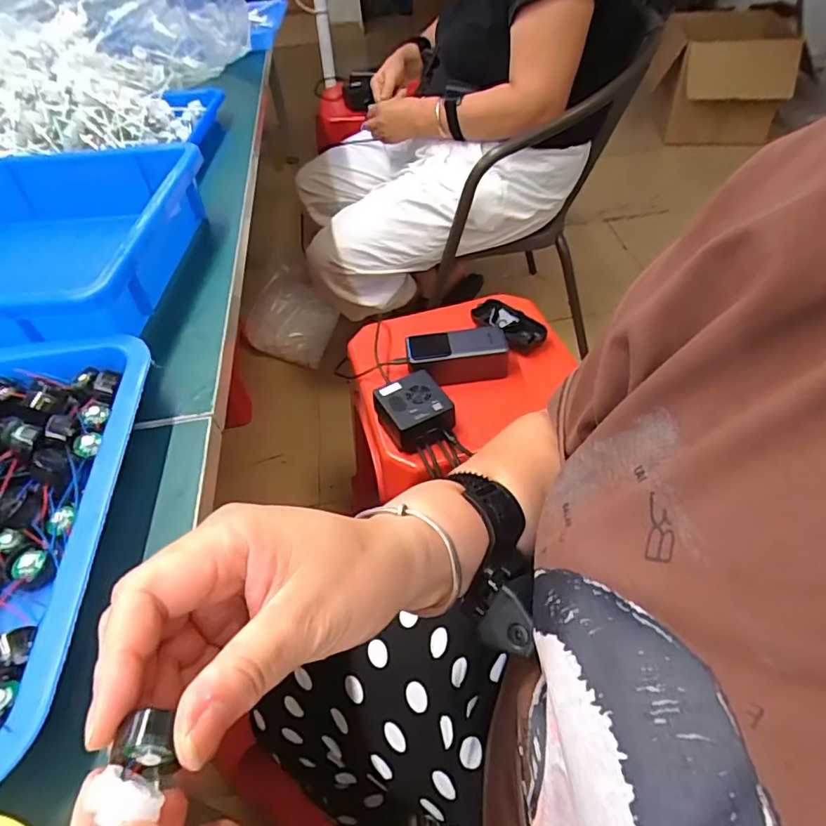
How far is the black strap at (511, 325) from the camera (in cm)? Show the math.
Edges: (476, 307), (541, 345)
Actual span ≈ 10.8 cm
Span in pixels = √((541 − 476)² + (345 − 307)²) = 75 px
Focal length ≈ 550 px
Distance = focal length × actual span / span in pixels = 550 × 10.8 / 75 = 79.2 cm
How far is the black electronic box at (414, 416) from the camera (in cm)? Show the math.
Edges: (384, 428), (449, 397)
Actual span ≈ 8.7 cm
Span in pixels = √((449 − 384)² + (428 − 397)²) = 72 px
Distance = focal length × actual span / span in pixels = 550 × 8.7 / 72 = 66.5 cm
